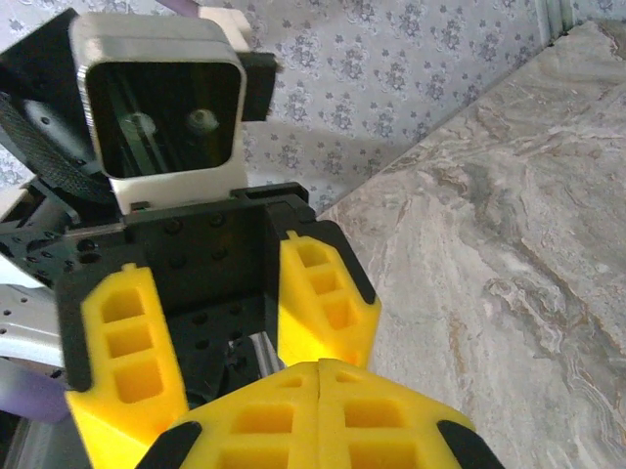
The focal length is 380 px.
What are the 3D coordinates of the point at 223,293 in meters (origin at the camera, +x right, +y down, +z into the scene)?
(-0.039, 0.025, 0.162)

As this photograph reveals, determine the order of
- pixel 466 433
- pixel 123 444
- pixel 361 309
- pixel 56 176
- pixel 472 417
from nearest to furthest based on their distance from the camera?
1. pixel 466 433
2. pixel 123 444
3. pixel 361 309
4. pixel 56 176
5. pixel 472 417

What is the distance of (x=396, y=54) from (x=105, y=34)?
63.2 cm

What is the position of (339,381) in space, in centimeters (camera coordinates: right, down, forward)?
(0.5, 3.1, 8.1)

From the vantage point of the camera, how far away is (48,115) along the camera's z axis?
169mm

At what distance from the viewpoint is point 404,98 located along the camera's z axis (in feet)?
2.26

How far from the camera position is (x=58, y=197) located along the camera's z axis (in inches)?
8.12

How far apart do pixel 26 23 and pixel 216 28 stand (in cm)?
53.4

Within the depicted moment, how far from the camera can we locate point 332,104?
0.66 m

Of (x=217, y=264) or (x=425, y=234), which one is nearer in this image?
(x=217, y=264)

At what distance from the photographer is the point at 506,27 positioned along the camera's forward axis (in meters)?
0.68

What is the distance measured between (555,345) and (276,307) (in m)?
0.33

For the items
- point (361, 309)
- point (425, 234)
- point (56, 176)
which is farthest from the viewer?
point (425, 234)

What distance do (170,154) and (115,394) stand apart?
7.4cm

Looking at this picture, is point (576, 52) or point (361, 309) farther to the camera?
point (576, 52)

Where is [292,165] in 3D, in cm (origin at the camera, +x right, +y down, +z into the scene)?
(-3.9, -12.6, 69.4)

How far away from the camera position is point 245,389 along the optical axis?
7.4 centimetres

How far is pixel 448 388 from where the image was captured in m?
0.39

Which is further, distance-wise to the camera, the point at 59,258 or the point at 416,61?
the point at 416,61

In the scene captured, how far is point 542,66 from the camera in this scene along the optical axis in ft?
2.04

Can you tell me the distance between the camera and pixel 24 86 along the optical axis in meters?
0.16

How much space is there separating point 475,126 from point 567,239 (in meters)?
0.27

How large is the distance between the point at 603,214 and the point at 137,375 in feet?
1.59
